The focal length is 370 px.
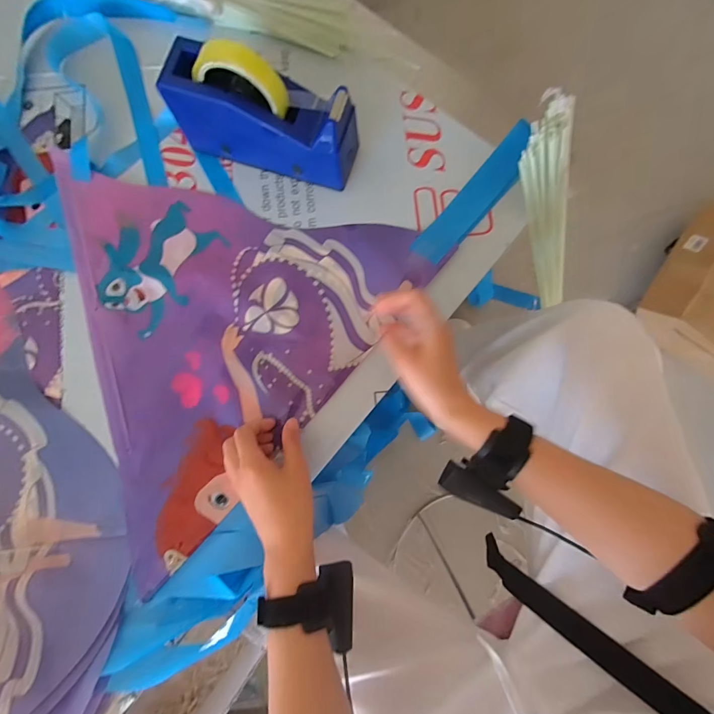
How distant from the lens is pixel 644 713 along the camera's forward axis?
0.957ft

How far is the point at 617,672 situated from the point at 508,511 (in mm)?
149

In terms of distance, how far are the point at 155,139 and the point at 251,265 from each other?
0.712 ft

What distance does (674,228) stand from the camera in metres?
0.87

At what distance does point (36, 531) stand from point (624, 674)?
59.7 cm

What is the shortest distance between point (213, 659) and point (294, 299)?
1.616 ft

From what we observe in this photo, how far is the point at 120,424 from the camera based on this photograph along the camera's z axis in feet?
1.40

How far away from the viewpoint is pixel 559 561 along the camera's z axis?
1.194 ft

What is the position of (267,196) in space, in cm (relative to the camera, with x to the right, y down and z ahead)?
(-11.3, -20.2, 46.8)

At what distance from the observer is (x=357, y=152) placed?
0.47 metres

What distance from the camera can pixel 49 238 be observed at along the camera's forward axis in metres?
0.46

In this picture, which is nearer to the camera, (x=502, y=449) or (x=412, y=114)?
(x=502, y=449)

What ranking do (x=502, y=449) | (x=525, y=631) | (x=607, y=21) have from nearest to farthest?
(x=502, y=449)
(x=525, y=631)
(x=607, y=21)

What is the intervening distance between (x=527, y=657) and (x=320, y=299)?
1.343 ft

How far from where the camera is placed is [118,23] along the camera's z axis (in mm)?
488

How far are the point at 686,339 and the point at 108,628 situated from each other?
1.10 metres

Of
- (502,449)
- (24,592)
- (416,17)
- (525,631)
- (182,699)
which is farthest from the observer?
(416,17)

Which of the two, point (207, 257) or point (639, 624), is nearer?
point (639, 624)

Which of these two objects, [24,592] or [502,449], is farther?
[24,592]

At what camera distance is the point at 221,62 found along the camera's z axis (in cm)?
36.0

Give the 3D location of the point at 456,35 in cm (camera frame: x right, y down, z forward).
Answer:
(28.6, -92.5, 106.7)

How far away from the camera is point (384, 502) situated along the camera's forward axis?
875 millimetres

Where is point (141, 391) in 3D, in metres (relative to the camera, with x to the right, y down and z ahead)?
(-0.253, 0.041, 0.436)
